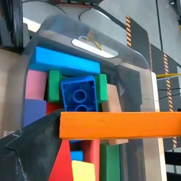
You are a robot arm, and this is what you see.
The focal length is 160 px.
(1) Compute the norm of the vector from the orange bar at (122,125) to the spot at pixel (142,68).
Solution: ~14 cm
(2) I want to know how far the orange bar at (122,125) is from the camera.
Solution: ~9 cm
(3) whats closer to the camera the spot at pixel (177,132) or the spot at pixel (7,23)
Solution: the spot at pixel (177,132)
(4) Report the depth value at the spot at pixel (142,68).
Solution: ~21 cm
